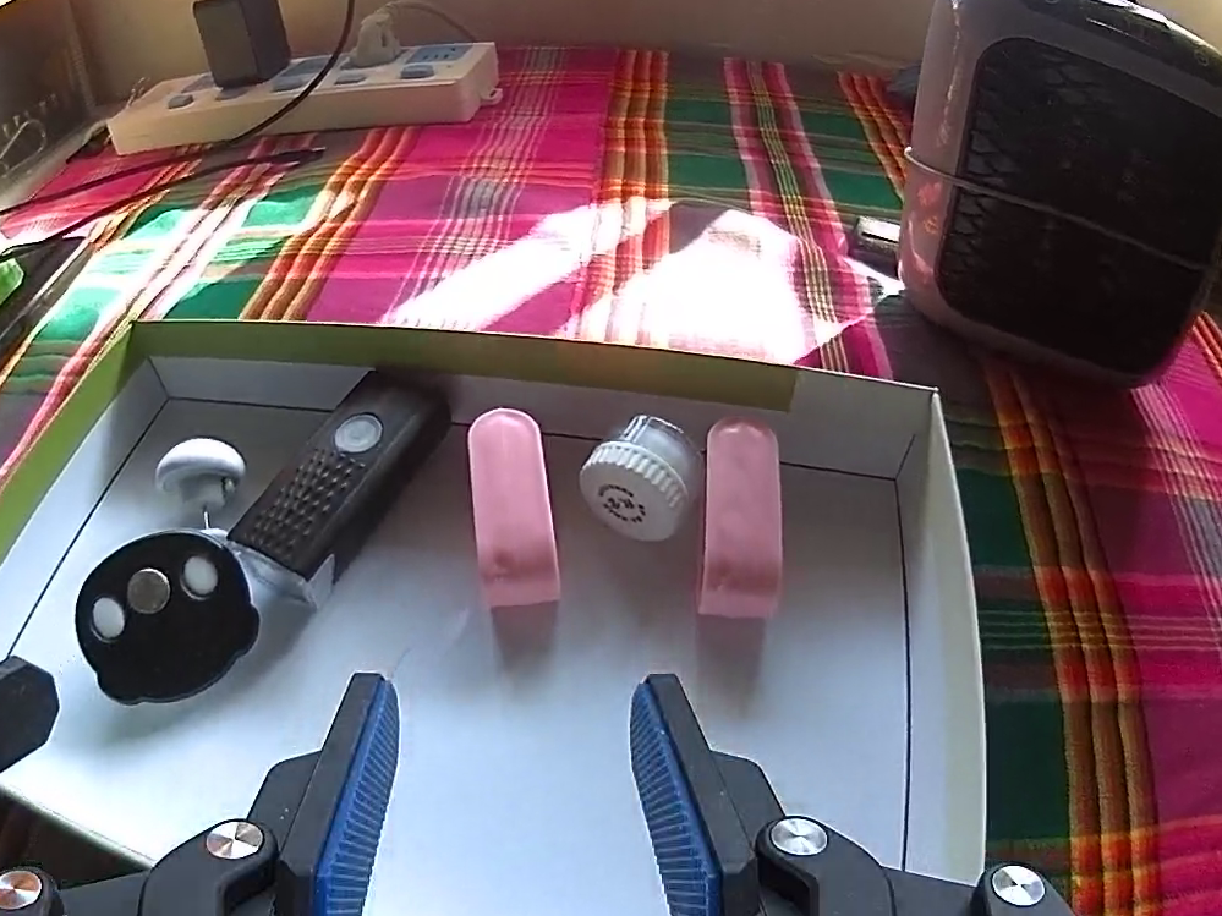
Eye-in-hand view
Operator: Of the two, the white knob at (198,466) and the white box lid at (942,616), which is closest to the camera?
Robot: The white box lid
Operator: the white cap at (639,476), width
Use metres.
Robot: Around 0.025m
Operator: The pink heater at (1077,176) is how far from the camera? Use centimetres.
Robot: Around 15.8cm
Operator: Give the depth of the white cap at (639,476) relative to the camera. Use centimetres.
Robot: Around 16.8cm
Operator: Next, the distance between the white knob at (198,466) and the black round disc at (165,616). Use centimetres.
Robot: Around 4.4cm
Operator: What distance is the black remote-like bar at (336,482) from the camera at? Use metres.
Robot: Around 0.180m
